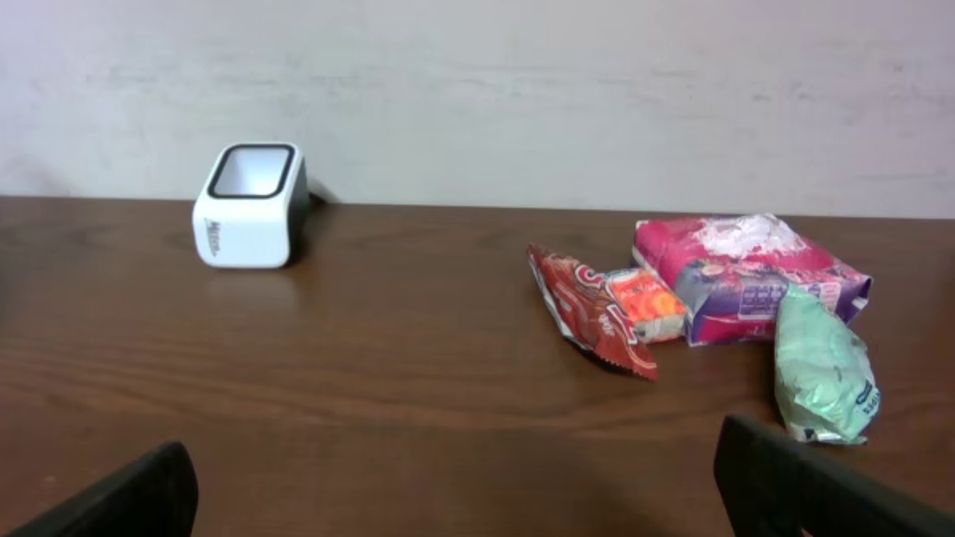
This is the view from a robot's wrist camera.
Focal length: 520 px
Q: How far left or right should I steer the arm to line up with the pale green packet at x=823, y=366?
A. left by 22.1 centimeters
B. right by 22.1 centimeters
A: B
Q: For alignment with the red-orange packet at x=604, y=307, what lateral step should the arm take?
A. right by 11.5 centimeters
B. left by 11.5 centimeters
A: A
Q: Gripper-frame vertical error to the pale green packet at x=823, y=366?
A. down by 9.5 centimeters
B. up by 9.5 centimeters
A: A
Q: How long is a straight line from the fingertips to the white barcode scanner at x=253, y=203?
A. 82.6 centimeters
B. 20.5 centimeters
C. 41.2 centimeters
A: C
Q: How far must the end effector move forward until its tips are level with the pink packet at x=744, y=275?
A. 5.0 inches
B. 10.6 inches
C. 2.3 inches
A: B
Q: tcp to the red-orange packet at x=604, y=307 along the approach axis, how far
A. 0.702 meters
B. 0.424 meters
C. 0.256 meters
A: C
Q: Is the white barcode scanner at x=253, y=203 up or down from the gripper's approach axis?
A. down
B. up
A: A
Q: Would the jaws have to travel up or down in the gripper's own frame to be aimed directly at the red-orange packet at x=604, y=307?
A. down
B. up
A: A
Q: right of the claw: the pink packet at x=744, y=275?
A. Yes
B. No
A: A
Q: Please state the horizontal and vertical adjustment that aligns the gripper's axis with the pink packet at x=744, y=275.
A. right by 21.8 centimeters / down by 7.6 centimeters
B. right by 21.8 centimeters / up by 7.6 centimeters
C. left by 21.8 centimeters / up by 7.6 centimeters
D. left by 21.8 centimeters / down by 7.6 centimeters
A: A
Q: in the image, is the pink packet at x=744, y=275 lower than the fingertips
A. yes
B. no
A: B
